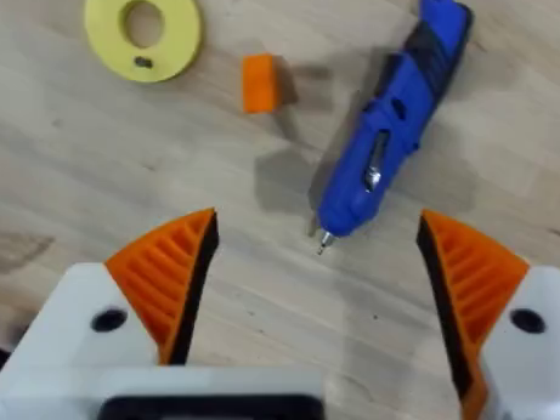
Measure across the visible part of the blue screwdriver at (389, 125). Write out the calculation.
Physical span ~ 5.3 cm
Edge pixels: (360, 110), (419, 142)
Apparent span = sqrt((419 - 360)**2 + (142 - 110)**2) = 67 px
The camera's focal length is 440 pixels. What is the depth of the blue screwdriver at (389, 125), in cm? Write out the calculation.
Depth = focal length * physical span / apparent span = 440 * 5.3 / 67 = 34.8 cm
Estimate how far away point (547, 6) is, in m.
0.355
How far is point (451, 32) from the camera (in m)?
0.326
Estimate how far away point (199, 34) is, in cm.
35.2
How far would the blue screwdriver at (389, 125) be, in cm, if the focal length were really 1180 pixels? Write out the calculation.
Depth = focal length * physical span / apparent span = 1180 * 5.3 / 67 = 93.3 cm
